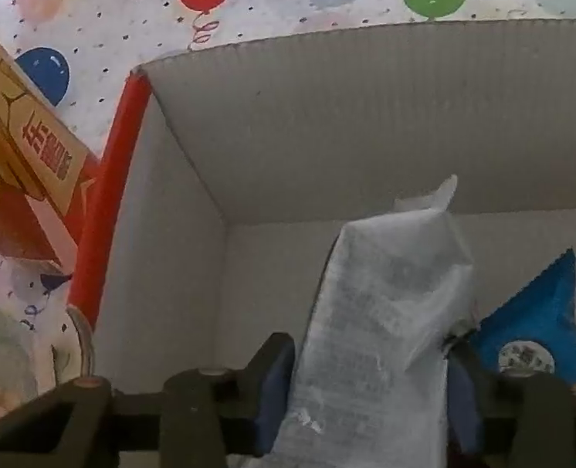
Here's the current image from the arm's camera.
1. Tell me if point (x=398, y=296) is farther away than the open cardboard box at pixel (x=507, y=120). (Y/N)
N
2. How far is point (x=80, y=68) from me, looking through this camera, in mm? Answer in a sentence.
The z-distance from the camera to point (x=80, y=68) is 346 millimeters.
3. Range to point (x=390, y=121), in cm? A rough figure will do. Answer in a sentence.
Seen from the camera, point (x=390, y=121) lies at a depth of 20 centimeters.
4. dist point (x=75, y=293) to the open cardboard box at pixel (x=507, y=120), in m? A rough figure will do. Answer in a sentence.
Point (x=75, y=293) and the open cardboard box at pixel (x=507, y=120) are 0.15 meters apart.
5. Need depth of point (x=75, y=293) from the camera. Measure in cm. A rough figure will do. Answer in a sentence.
Measured from the camera, point (x=75, y=293) is 15 centimeters away.
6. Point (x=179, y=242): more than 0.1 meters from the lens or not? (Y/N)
Y
